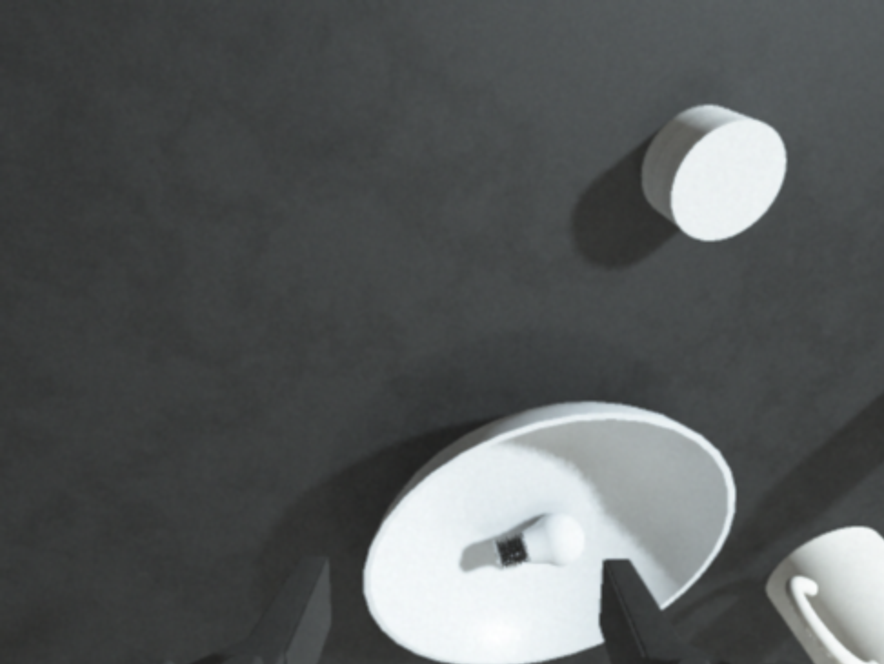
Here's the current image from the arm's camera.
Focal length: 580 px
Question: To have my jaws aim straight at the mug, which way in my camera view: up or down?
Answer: Down.

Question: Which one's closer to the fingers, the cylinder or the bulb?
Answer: The cylinder.

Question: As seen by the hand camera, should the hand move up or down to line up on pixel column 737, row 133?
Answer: Up.

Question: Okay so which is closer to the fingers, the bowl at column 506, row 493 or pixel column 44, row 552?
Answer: The bowl.

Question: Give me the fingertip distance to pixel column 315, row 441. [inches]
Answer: Roughly 6.3 inches.

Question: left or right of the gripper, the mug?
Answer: Right.

